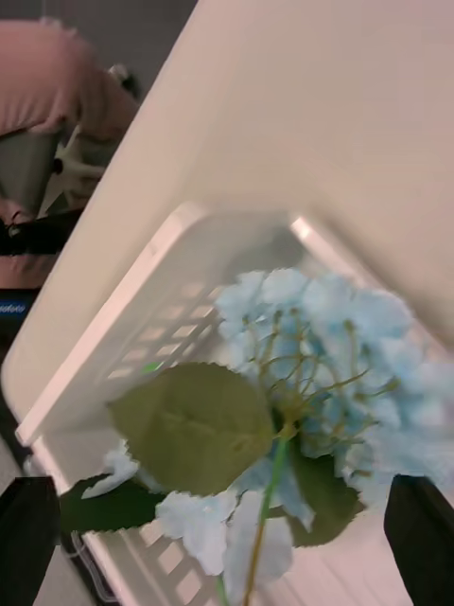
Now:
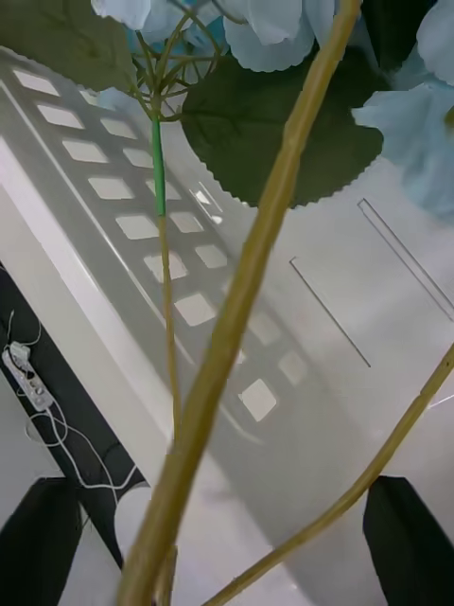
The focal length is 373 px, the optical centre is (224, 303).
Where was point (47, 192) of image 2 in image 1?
[137, 593]
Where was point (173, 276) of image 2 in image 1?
out of view
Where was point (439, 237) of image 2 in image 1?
[375, 589]
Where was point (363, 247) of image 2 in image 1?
[330, 581]
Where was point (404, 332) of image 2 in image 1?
out of view
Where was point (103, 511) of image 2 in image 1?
out of view
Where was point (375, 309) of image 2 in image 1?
out of view
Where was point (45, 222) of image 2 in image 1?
out of view
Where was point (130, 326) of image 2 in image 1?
out of view
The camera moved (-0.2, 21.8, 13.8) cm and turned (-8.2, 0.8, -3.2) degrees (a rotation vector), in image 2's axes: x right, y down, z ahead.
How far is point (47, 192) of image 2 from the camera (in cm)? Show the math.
Same point in image 1: (137, 593)
Lens distortion: too large to triangulate
Depth ~ 16.0 cm
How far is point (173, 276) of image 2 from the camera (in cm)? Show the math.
Same point in image 1: out of view, so can't triangulate
Depth ~ 18.1 cm
